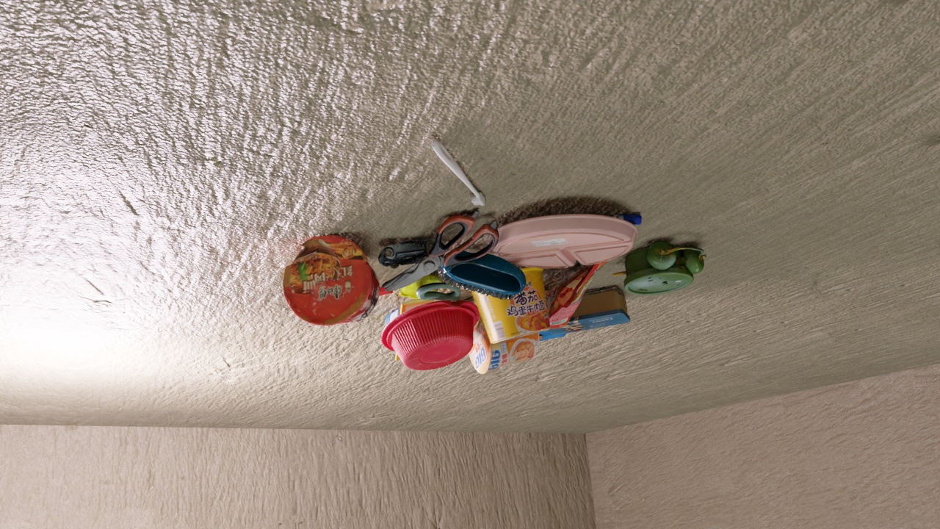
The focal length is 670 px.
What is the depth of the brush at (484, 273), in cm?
106.4
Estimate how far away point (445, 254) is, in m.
1.005
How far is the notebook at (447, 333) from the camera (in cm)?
132.8
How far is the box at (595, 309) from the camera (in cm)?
137.1
